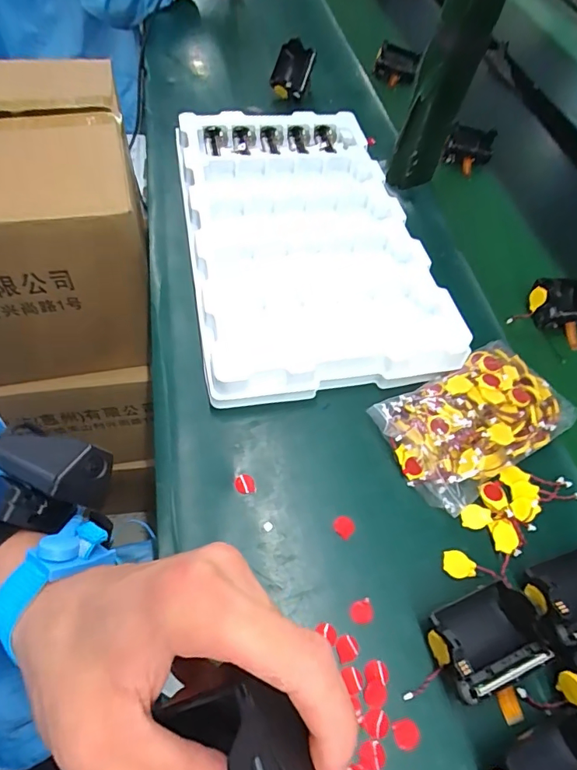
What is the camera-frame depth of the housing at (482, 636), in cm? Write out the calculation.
Opposite edges: (430, 652), (526, 599)
Physical size across the line of sight ≈ 7.5 cm
Size in pixels = √((526 - 430)² + (652 - 599)²) = 110 px
Focal length ≈ 460 px
Depth = focal length × physical size / size in pixels = 460 × 7.5 / 110 = 31.4 cm
